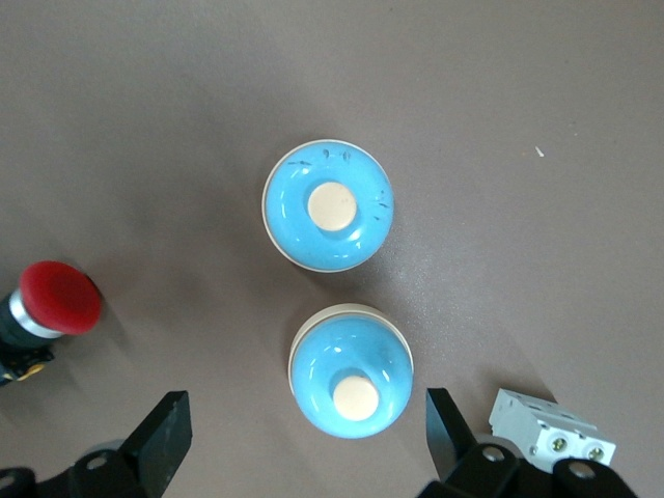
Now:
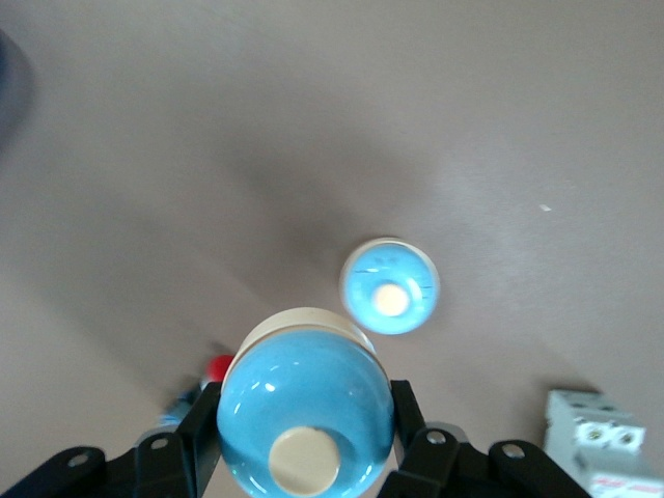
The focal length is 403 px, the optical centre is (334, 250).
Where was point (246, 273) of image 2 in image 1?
[125, 152]
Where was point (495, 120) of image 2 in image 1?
[502, 27]
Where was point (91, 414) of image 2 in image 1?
out of view
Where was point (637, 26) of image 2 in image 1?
out of view
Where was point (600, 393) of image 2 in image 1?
[554, 399]
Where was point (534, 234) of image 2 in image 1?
[519, 183]
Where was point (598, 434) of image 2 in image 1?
[563, 444]
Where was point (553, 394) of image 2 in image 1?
[502, 392]
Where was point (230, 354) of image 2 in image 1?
[72, 269]
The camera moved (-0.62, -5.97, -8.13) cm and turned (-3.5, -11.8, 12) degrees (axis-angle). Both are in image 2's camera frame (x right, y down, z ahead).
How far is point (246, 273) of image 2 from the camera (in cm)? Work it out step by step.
Match in image 1: (125, 152)
Lens distortion: small
With the camera's turn undone = (125, 152) rotated by (3.5, 11.8, -12) degrees = (202, 169)
Disparity in y = 169 - 273 = -104 px
Pixels from centre = 169 - 250 = -81 px
Depth = (focal length * move down - pixels from centre * move ahead) / disparity = (403 * (-5.97) - (-81) * (-8.13)) / (-104) = (-2405.91 - 658.53) / (-104) = -3064.44 / (-104) = 29.5 cm
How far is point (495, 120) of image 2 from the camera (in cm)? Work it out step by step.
Match in image 1: (502, 27)
Lens distortion: small
With the camera's turn undone = (502, 27) rotated by (3.5, 11.8, -12) degrees = (556, -77)
Disparity in y = -77 - 120 = -197 px
Pixels from centre = -77 - 250 = -327 px
Depth = (focal length * move down - pixels from centre * move ahead) / disparity = (403 * (-5.97) - (-327) * (-8.13)) / (-197) = (-2405.91 - 2658.51) / (-197) = -5064.42 / (-197) = 25.7 cm
